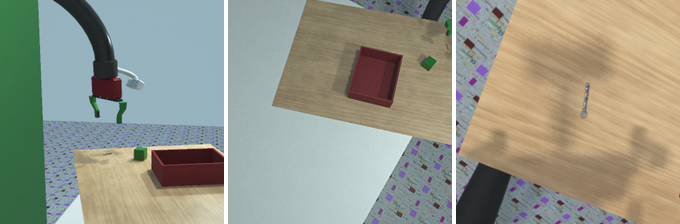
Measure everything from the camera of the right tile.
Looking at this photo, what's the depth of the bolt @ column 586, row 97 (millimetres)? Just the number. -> 205
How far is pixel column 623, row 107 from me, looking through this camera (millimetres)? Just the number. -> 211
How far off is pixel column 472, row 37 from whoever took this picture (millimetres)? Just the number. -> 1032
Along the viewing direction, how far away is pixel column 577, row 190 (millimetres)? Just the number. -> 258
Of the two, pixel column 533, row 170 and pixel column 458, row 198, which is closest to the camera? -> pixel column 533, row 170
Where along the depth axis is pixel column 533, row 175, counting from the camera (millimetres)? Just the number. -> 252
